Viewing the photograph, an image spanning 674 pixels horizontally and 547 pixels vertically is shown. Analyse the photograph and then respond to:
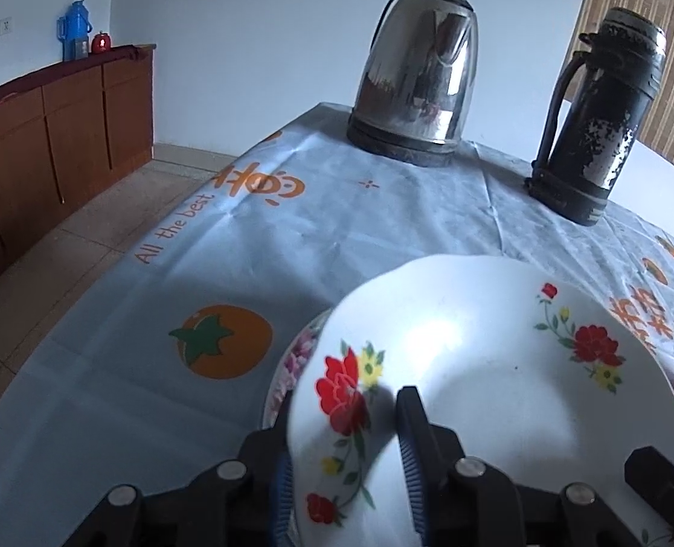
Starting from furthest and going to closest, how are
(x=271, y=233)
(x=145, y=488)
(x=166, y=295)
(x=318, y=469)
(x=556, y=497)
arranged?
(x=271, y=233) > (x=166, y=295) > (x=145, y=488) > (x=318, y=469) > (x=556, y=497)

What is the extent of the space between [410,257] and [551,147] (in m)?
0.338

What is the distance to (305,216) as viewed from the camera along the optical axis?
312 mm

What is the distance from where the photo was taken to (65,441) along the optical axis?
13.0 centimetres

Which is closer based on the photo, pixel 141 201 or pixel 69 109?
pixel 69 109

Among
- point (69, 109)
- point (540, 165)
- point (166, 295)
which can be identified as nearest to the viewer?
point (166, 295)

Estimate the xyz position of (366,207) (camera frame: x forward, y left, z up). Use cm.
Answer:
(34.4, -2.8, 6.2)

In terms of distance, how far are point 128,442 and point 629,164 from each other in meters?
2.116

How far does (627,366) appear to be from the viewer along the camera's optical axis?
5.28 inches

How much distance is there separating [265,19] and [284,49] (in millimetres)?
201

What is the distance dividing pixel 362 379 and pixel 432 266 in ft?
0.189

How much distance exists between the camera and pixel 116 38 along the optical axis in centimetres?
168.7

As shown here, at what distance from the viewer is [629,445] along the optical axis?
0.113m

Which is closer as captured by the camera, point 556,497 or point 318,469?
point 556,497

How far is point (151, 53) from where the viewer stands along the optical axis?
170.8cm

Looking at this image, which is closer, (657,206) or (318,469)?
(318,469)

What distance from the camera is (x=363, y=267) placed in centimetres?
27.0

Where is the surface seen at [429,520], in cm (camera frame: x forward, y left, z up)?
(6.2, -1.9, -5.0)

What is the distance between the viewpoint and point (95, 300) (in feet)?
0.659

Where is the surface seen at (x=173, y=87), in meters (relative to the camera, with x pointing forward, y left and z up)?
(1.858, 0.976, 1.131)

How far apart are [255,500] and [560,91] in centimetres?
54.9

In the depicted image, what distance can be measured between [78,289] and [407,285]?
1544 mm

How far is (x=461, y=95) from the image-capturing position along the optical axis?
0.440m
